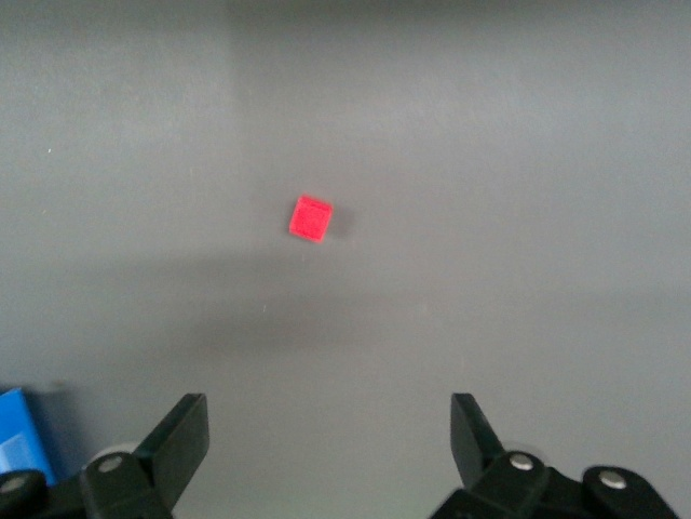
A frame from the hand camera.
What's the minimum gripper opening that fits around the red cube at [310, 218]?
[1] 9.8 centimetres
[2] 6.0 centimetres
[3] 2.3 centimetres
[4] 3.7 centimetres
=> [4] 3.7 centimetres
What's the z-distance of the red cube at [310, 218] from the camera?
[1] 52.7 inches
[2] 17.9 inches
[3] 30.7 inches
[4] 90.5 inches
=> [2] 17.9 inches
